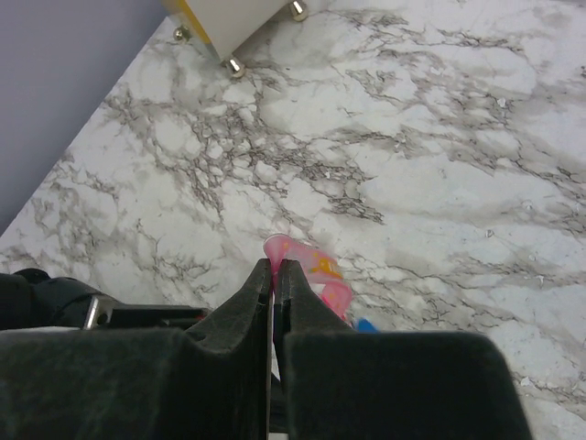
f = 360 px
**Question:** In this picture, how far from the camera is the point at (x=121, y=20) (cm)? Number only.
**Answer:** 64.0

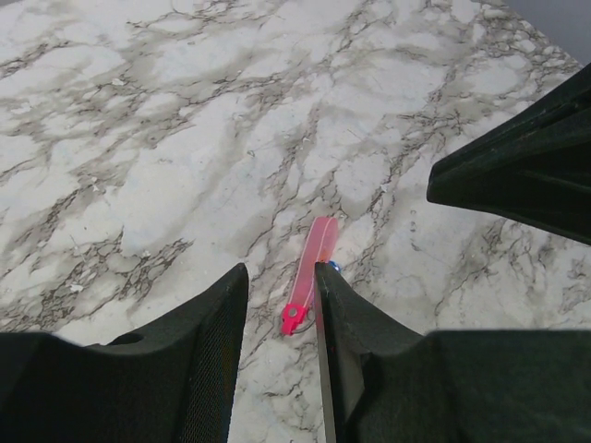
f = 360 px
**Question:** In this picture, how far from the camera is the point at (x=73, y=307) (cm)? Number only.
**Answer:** 26.8

